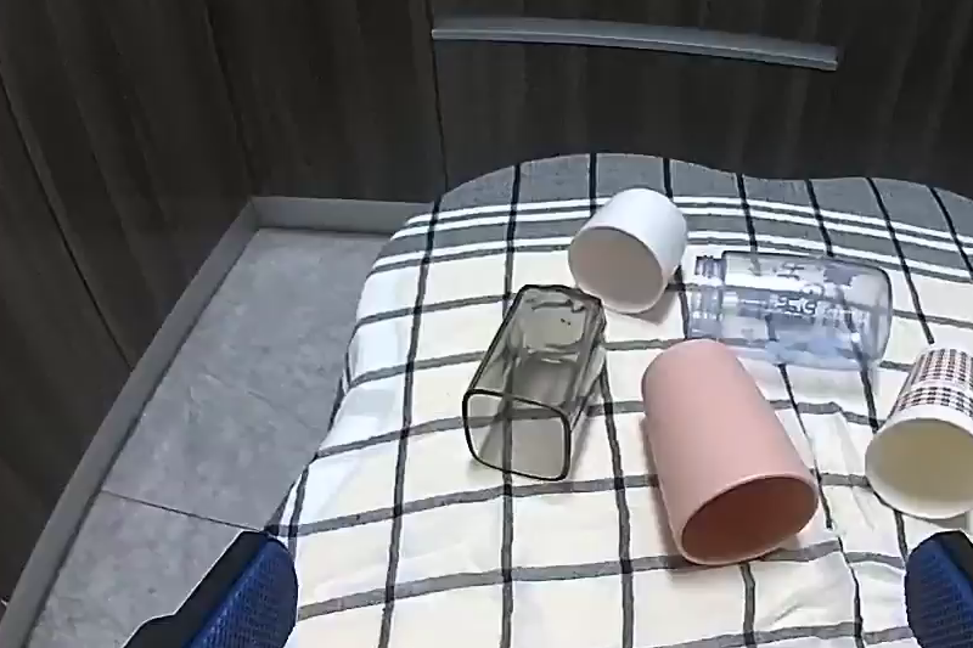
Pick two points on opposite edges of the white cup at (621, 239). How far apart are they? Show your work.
Actual size ≈ 6.4 cm
Endpoints: (592, 217), (672, 278)
Apparent size = √((672 − 592)² + (278 − 217)²) = 101 px
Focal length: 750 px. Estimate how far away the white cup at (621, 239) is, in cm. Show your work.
Distance from the camera = focal length × actual size ÷ apparent size = 750 × 6.4 ÷ 101 = 47.5 cm
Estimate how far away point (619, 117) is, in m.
1.096
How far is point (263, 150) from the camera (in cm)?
119.3
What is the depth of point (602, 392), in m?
0.456
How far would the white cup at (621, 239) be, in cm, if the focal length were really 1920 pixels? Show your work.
Distance from the camera = focal length × actual size ÷ apparent size = 1920 × 6.4 ÷ 101 = 121.7 cm
